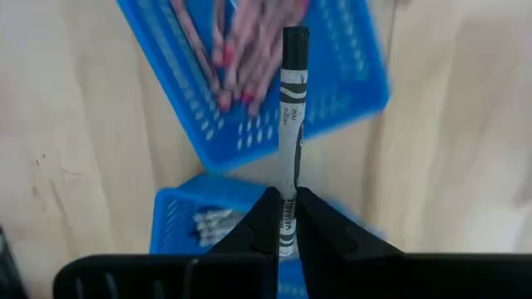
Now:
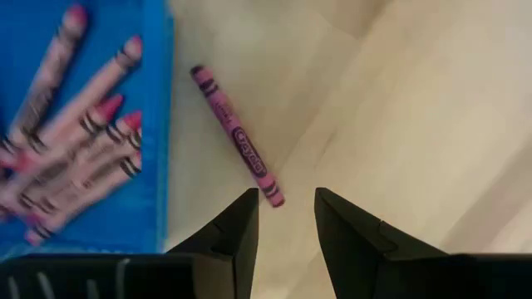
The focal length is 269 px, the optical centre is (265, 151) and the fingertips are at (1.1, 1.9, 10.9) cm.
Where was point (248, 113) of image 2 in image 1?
out of view
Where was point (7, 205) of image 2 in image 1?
[232, 88]
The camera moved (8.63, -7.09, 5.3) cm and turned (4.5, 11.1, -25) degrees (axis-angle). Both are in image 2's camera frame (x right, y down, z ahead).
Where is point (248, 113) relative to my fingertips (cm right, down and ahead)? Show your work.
In image 1: out of view, so can't triangulate
Estimated depth ≈ 13.8 cm
Right of the camera = (x - centre x) × depth / focal length = (248 - 265) × 13.8 / 269 = -0.9 cm
Down from the camera = (y - centre y) × depth / focal length = (113 - 151) × 13.8 / 269 = -1.9 cm
Offset = (right, down, depth) - fingertips = (-0.9, -1.9, 13.8) - (1.1, 1.9, 10.9) = (-2.0, -3.8, 2.9) cm
Is that point where the fingertips would close? no
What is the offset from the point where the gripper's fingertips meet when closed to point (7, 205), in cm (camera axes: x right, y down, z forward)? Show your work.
In image 1: (232, 88)
Lens distortion: small
Without the rotation = (232, 88) rotated by (-4.5, -11.1, 25) degrees = (206, 88)
Shift in x = 206 - 7 = 199 px
Pixels from centre = 206 - 265 = -59 px
Depth = (focal length × move right - pixels from centre × move ahead) / shift = (269 × 8.63 - (-59) × 5.3) / 199 = (2321.47 - (-312.7)) / 199 = 2634.17 / 199 = 13.2 cm
Right of the camera = (x - centre x) × depth / focal length = (7 - 265) × 13.2 / 269 = -12.7 cm
Down from the camera = (y - centre y) × depth / focal length = (205 - 151) × 13.2 / 269 = 2.6 cm
Offset = (right, down, depth) - fingertips = (-12.7, 2.6, 13.2) - (1.1, 1.9, 10.9) = (-13.8, 0.7, 2.3) cm
Is that point where the fingertips would close? no
